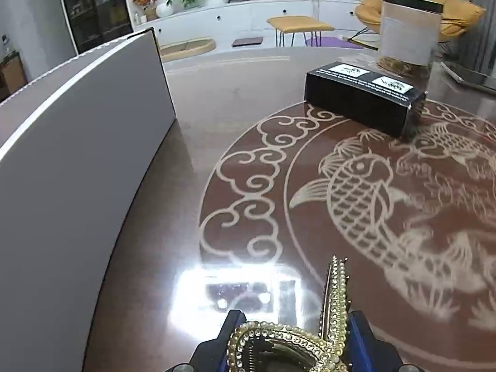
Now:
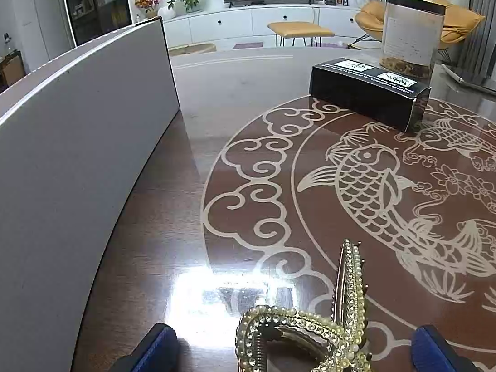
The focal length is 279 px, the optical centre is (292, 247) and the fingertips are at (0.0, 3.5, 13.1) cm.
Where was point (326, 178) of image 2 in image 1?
[318, 192]
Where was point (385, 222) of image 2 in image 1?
[375, 237]
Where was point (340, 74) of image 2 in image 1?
[334, 81]
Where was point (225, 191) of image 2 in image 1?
[220, 207]
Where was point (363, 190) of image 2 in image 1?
[354, 204]
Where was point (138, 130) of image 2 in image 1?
[134, 145]
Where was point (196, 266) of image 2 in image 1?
[193, 284]
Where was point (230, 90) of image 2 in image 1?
[225, 97]
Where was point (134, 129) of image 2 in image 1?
[131, 145]
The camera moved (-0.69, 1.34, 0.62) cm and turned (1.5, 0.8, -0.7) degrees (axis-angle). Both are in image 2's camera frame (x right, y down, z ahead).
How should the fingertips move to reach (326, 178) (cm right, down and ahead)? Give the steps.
In image 1: (318, 192)
Lens distortion: small
With the camera's turn undone = (318, 192) rotated by (-1.5, -0.8, 0.7) degrees = (315, 200)
Parallax in y = 200 − 178 = 22 px
Pixels from centre = 200 − 247 = -47 px
Depth = (focal length × move down − pixels from centre × move ahead) / parallax = (279 × 1.34 − (-47) × 0.62) / 22 = (373.86 − (-29.14)) / 22 = 403 / 22 = 18.3 cm
Right of the camera = (x − centre x) × depth / focal length = (326 − 292) × 18.3 / 279 = 2.2 cm
Down from the camera = (y − centre y) × depth / focal length = (178 − 247) × 18.3 / 279 = -4.5 cm
Offset = (right, down, depth) − fingertips = (2.2, -4.5, 18.3) − (0.0, 3.5, 13.1) = (2.2, -8.0, 5.2) cm
Would closing now pinch that exact spot? no
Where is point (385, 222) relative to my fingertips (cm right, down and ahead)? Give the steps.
In image 1: (375, 237)
Lens distortion: small
With the camera's turn undone = (375, 237) rotated by (-1.5, -0.8, 0.7) degrees = (371, 245)
Parallax in y = 245 − 222 = 23 px
Pixels from centre = 245 − 247 = -2 px
Depth = (focal length × move down − pixels from centre × move ahead) / parallax = (279 × 1.34 − (-2) × 0.62) / 23 = (373.86 − (-1.24)) / 23 = 375.1 / 23 = 16.3 cm
Right of the camera ≈ 5.6 cm
Down from the camera ≈ -1.6 cm
Offset = (right, down, depth) − fingertips = (5.6, -1.6, 16.3) − (0.0, 3.5, 13.1) = (5.6, -5.1, 3.2) cm
Would closing now pinch that exact spot? no
